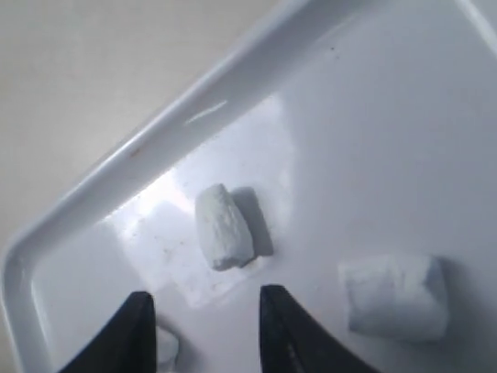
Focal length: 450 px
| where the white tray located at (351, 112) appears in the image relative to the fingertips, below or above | above |
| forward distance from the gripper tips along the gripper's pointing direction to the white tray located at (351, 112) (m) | 0.04 |
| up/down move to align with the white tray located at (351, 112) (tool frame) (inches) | up 2 |
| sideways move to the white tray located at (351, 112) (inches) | right 2 |
